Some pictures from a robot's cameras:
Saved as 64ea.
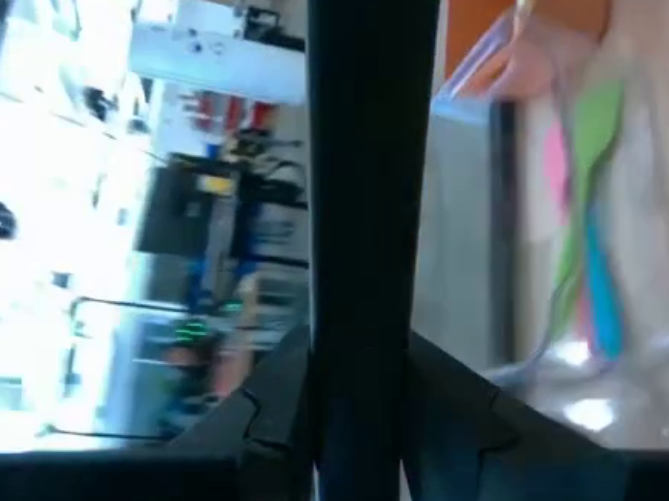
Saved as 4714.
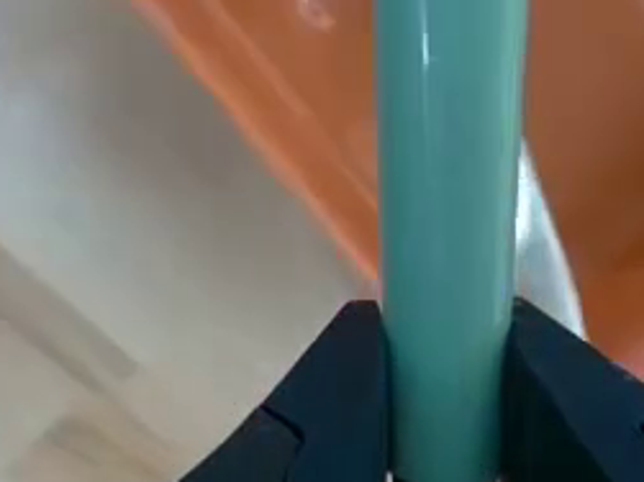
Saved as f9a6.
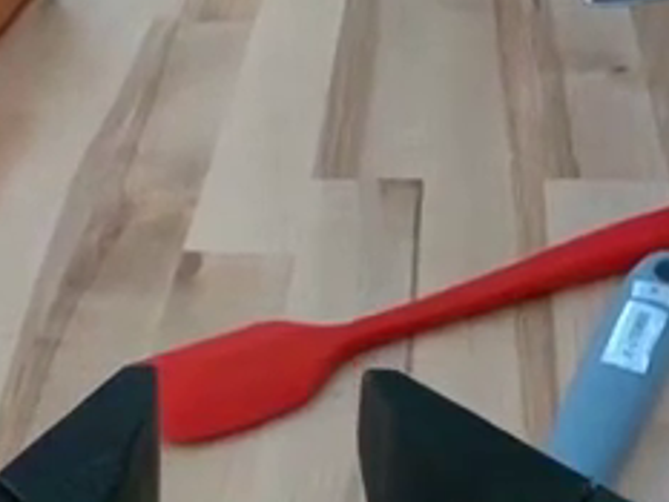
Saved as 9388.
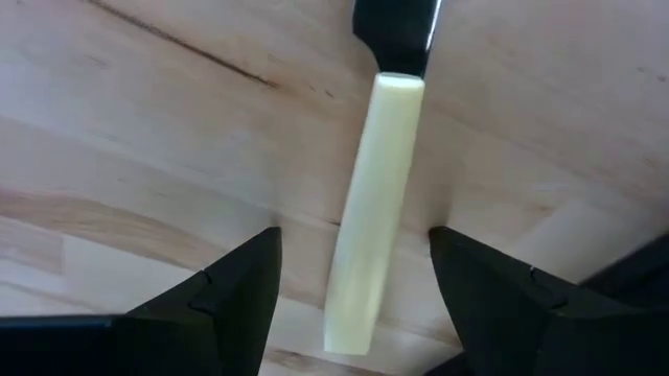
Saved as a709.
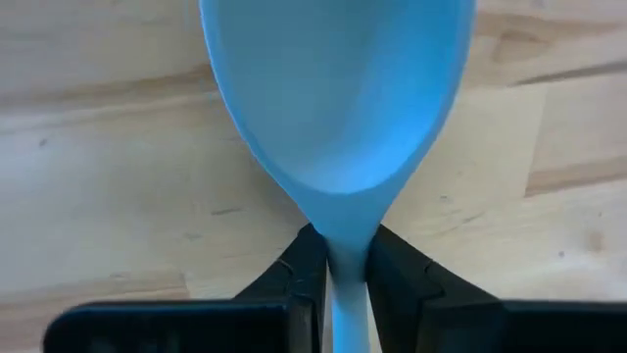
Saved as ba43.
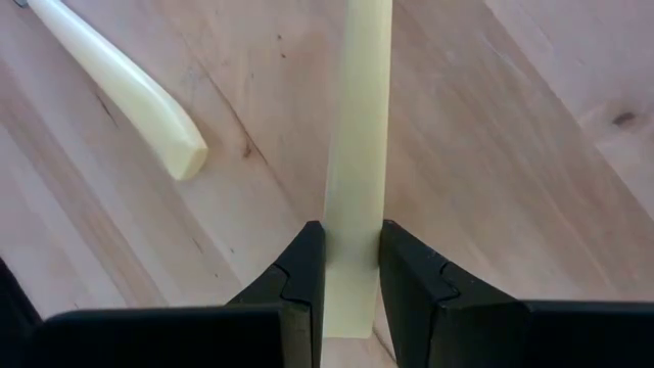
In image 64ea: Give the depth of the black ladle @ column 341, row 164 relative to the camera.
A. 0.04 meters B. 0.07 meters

B

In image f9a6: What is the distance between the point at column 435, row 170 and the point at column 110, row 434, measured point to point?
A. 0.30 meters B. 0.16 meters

A

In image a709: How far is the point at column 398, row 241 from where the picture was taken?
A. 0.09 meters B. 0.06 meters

A

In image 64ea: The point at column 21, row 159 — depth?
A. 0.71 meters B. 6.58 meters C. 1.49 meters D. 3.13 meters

D

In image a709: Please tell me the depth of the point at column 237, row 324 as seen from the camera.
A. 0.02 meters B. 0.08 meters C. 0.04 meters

C

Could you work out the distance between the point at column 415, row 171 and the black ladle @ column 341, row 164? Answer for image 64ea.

0.01 meters.

